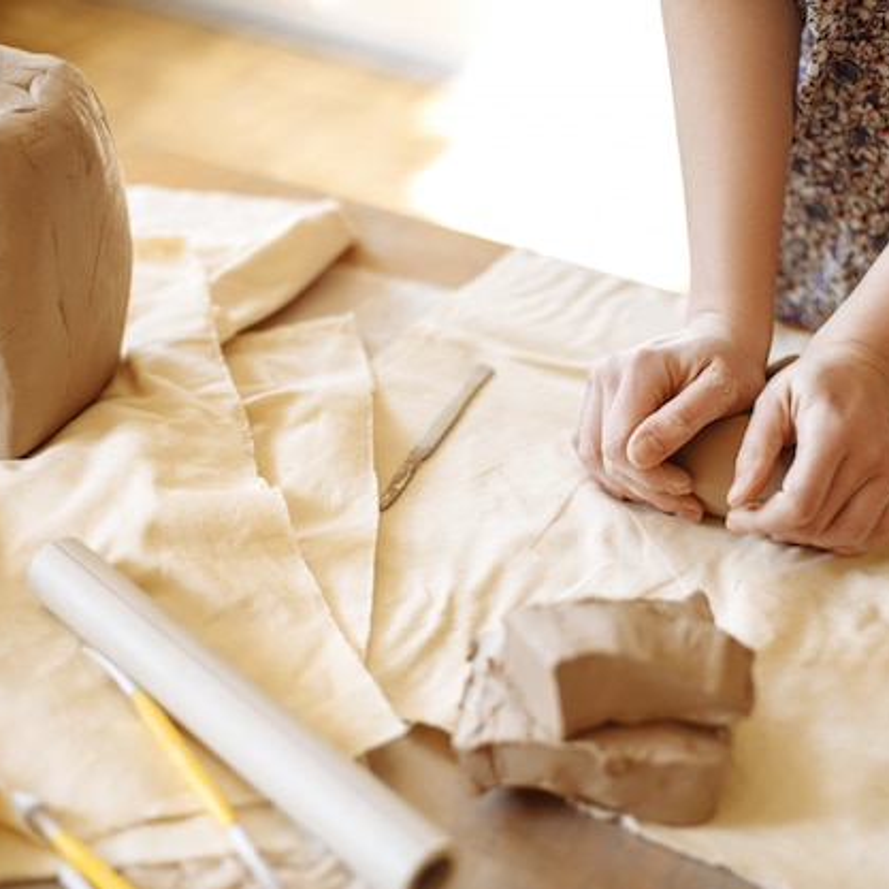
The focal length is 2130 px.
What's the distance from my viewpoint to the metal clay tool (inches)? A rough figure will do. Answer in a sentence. The camera sees the metal clay tool at a depth of 44 in.
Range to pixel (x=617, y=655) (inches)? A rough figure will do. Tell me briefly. The camera is separated from pixel (x=617, y=655) by 35 in.
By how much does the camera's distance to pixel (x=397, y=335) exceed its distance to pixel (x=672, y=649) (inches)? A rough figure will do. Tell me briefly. Relative to pixel (x=672, y=649), pixel (x=397, y=335) is further back by 12 in.
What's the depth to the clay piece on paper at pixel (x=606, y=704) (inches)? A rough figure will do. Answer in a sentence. Seen from the camera, the clay piece on paper at pixel (x=606, y=704) lies at a depth of 36 in.
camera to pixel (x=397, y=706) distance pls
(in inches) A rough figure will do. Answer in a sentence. The estimated depth of pixel (x=397, y=706) from the camera is 38 in.
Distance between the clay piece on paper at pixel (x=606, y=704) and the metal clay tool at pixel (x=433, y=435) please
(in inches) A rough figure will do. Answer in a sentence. In the real scene, the clay piece on paper at pixel (x=606, y=704) and the metal clay tool at pixel (x=433, y=435) are separated by 10 in, point to point.
